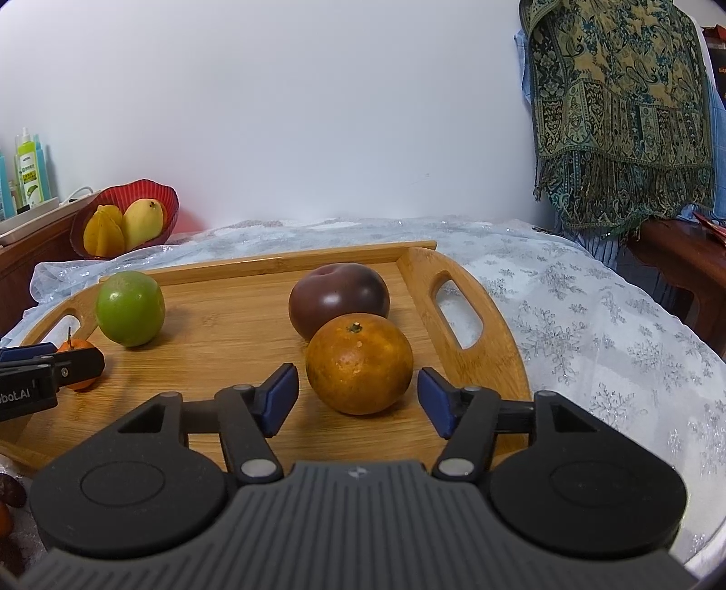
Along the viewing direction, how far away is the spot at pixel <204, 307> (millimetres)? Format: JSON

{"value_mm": 276}

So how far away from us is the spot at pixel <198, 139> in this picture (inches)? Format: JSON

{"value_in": 22.6}

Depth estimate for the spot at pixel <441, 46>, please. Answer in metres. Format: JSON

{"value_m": 0.510}

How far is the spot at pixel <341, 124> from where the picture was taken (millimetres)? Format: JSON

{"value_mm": 581}

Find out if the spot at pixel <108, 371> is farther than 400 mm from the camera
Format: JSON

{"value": false}

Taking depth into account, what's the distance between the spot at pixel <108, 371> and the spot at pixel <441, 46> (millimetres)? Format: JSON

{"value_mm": 704}

